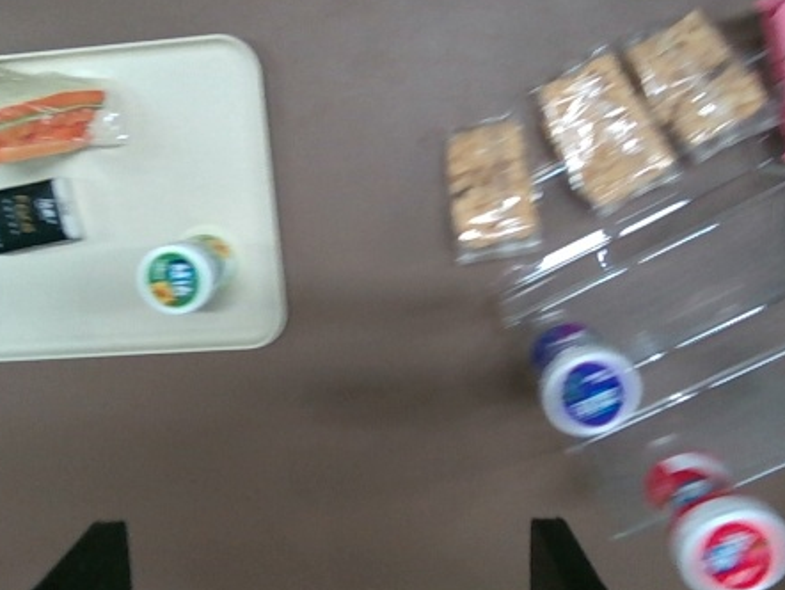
To bring the tool in line with the red-lidded jar, nudge it right.
Moving straight along its axis, the tool tip reaches the level of the red-lidded jar after 0.207 m.
In the end effector frame, the vertical misalignment between the approach axis and the red-lidded jar is 0.113 m down.
